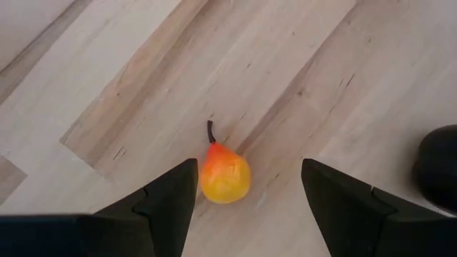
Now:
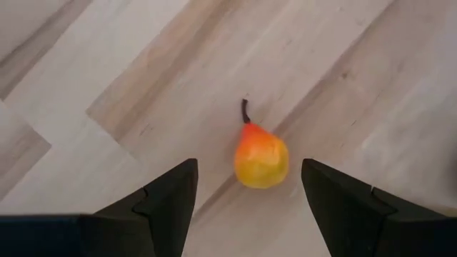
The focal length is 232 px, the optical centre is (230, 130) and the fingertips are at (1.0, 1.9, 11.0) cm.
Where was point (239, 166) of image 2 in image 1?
[205, 184]
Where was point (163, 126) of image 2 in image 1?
[134, 149]
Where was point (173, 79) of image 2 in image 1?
[142, 106]
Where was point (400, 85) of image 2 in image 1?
[350, 100]
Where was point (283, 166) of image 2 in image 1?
[245, 183]
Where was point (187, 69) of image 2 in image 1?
[154, 96]
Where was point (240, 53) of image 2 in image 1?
[203, 78]
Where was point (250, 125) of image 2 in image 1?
[215, 145]
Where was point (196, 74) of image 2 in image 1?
[163, 100]
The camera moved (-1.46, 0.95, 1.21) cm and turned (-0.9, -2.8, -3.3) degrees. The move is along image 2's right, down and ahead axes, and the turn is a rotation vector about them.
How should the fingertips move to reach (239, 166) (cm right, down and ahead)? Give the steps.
Match in image 1: (205, 184)
Lens distortion: small
With the camera's turn undone = (205, 184) rotated by (0.9, 2.8, 3.3) degrees = (214, 179)
Disparity in x = 214 - 239 = -25 px
Pixels from centre = 214 - 230 = -16 px
Depth = (focal length · move right - pixels from centre · move ahead) / disparity = (232 · (-1.46) - (-16) · 1.21) / (-25) = (-338.72 - (-19.36)) / (-25) = -319.36 / (-25) = 12.8 cm
Right of the camera = (x - centre x) · depth / focal length = (239 - 230) · 12.8 / 232 = 0.5 cm
Down from the camera = (y - centre y) · depth / focal length = (166 - 130) · 12.8 / 232 = 2.0 cm
From the fingertips = (right, down, depth) - fingertips = (0.5, 2.0, 12.8) - (1.0, 1.9, 11.0) = (-0.5, 0.1, 1.8) cm
Between the fingers? no
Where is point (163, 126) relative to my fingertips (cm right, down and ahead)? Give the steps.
Match in image 1: (134, 149)
Lens distortion: small
With the camera's turn undone = (134, 149) rotated by (0.9, 2.8, 3.3) degrees = (146, 140)
Disparity in x = 146 - 163 = -17 px
Pixels from centre = 146 - 230 = -84 px
Depth = (focal length · move right - pixels from centre · move ahead) / disparity = (232 · (-1.46) - (-84) · 1.21) / (-17) = (-338.72 - (-101.64)) / (-17) = -237.08 / (-17) = 13.9 cm
Right of the camera = (x - centre x) · depth / focal length = (163 - 230) · 13.9 / 232 = -4.0 cm
Down from the camera = (y - centre y) · depth / focal length = (126 - 130) · 13.9 / 232 = -0.2 cm
From the fingertips = (right, down, depth) - fingertips = (-4.0, -0.2, 13.9) - (1.0, 1.9, 11.0) = (-5.0, -2.1, 2.9) cm
Between the fingers? no
